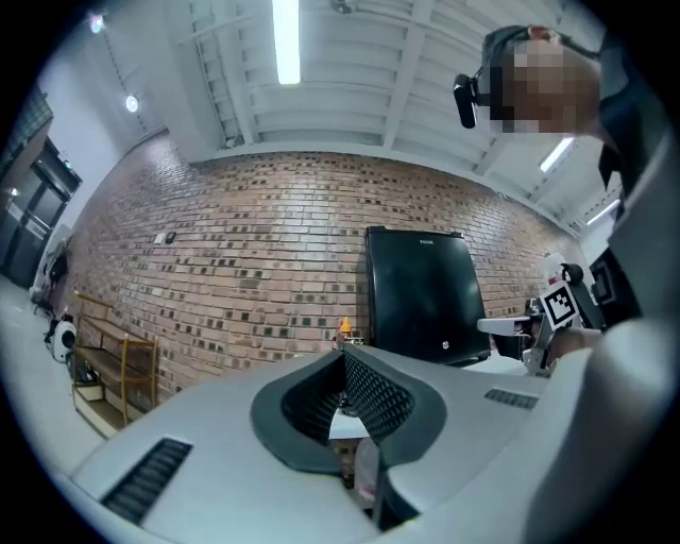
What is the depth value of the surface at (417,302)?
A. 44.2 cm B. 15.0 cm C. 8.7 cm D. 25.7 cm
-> A
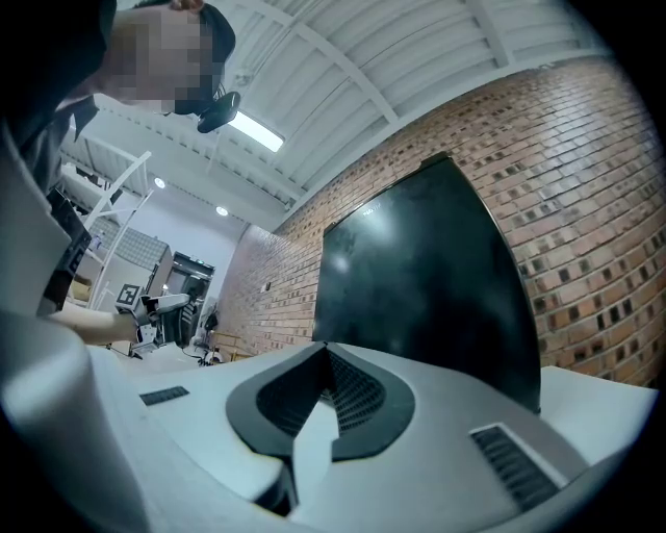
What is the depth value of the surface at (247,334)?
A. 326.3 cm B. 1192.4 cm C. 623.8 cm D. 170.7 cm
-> D
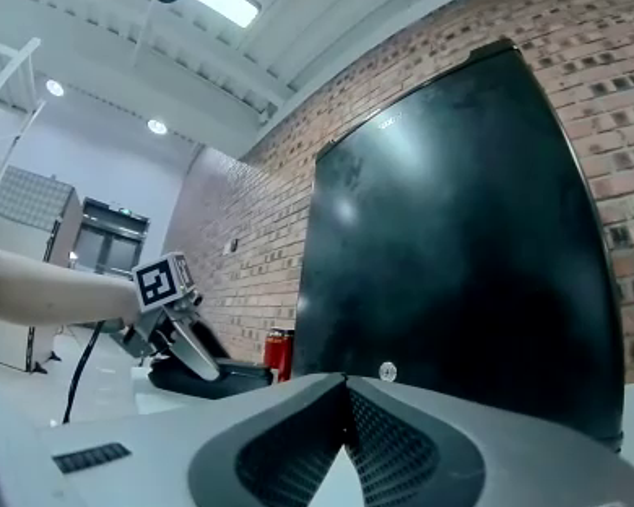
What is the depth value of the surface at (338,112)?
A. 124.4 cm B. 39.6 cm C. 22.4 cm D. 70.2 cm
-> A
